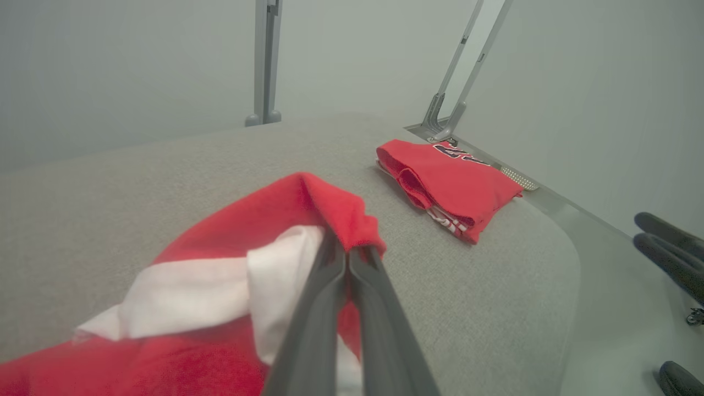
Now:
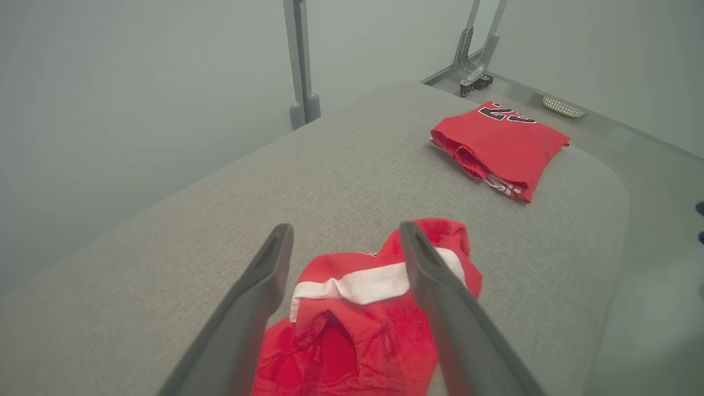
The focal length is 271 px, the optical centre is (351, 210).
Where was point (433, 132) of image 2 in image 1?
[379, 150]
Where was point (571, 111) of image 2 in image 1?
[525, 184]
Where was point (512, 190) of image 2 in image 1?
[457, 226]
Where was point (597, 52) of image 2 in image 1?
[552, 132]
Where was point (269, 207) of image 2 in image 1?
[147, 192]
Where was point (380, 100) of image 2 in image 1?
[336, 120]
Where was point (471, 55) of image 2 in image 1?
[440, 119]
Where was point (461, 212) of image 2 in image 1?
[395, 240]
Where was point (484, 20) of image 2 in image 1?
[455, 90]
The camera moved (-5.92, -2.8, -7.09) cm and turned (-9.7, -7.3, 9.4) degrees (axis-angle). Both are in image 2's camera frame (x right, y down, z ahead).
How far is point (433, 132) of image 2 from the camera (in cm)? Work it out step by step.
In image 1: (379, 150)
Lens distortion: small
With the camera's turn undone = (379, 150) rotated by (9.7, 7.3, -9.4) degrees = (402, 91)
Shift in y = 91 − 132 = -41 px
Pixels from centre = 91 − 210 = -119 px
Depth = (focal length × move down − pixels from centre × move ahead) / shift = (271 × (-2.8) − (-119) × (-7.09)) / (-41) = (-758.8 − 843.71) / (-41) = -1602.51 / (-41) = 39.1 cm
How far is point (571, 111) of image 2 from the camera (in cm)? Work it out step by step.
In image 1: (525, 184)
Lens distortion: too large to triangulate
Depth by eye ≈ 114.3 cm
